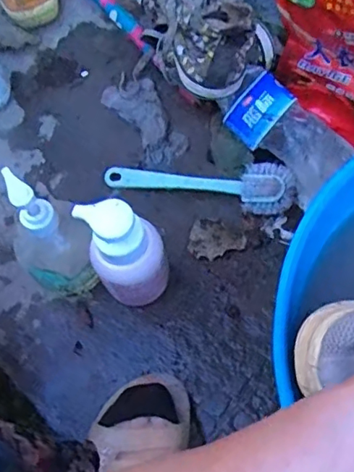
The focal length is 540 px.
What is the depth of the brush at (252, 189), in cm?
62.0
